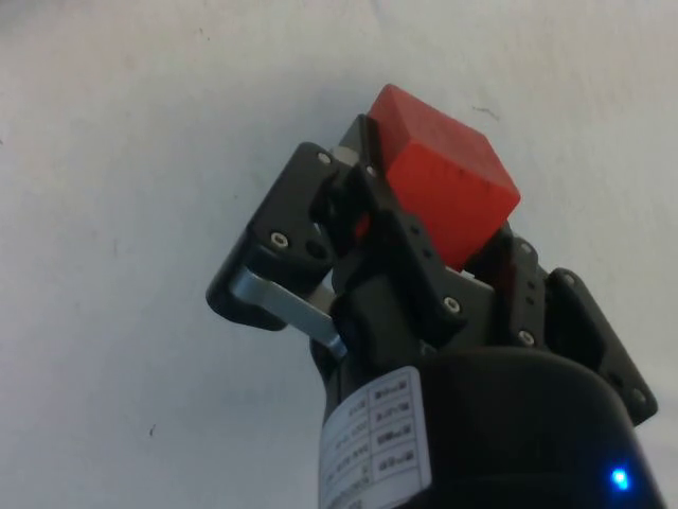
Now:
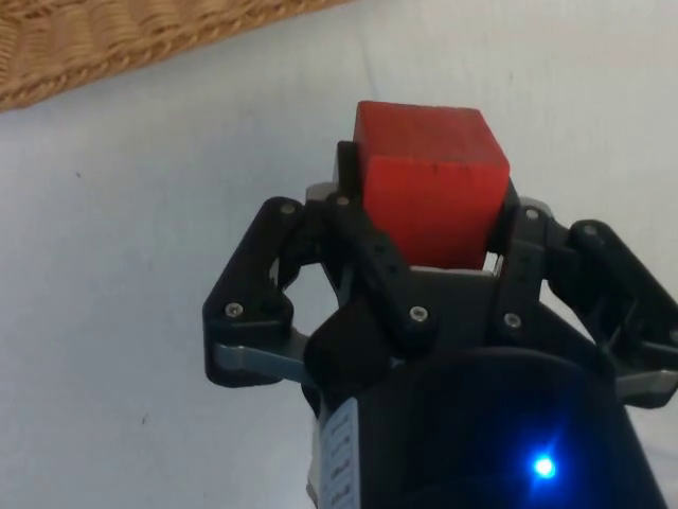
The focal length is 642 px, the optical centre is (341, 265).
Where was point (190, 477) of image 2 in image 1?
[219, 496]
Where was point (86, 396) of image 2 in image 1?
[79, 408]
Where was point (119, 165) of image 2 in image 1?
[45, 123]
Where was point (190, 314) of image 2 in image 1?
[178, 307]
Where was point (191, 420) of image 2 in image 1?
[206, 432]
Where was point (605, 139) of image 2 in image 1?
out of view
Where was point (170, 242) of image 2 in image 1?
[132, 218]
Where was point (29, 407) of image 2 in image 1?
[18, 424]
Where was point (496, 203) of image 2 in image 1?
moved
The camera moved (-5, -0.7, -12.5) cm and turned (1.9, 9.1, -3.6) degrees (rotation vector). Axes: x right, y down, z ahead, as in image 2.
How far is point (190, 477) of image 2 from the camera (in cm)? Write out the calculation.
Same point in image 1: (219, 496)
Lens distortion: small
With the camera's turn undone = (219, 496) rotated by (-1.9, -9.1, 3.6) degrees = (91, 520)
Shift in x = 91 - 190 = -99 px
Pixels from centre = 91 - 341 = -250 px
Depth = (focal length * move right - pixels from centre * move ahead) / shift = (642 * (-5) - (-250) * (-12.5)) / (-99) = (-3210 - 3125) / (-99) = -6335 / (-99) = 64.0 cm
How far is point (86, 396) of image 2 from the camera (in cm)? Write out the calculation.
Same point in image 1: (79, 408)
Lens distortion: small
With the camera's turn undone = (79, 408) rotated by (-1.9, -9.1, 3.6) degrees = (-62, 422)
Shift in x = -62 - 86 = -148 px
Pixels from centre = -62 - 341 = -403 px
Depth = (focal length * move right - pixels from centre * move ahead) / shift = (642 * (-5) - (-403) * (-12.5)) / (-148) = (-3210 - 5037.5) / (-148) = -8247.5 / (-148) = 55.7 cm
